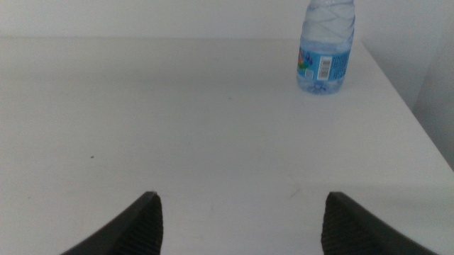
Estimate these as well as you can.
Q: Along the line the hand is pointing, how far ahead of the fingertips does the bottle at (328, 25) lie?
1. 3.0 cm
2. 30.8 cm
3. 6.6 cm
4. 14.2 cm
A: 2
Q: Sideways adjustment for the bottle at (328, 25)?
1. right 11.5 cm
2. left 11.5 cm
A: 1
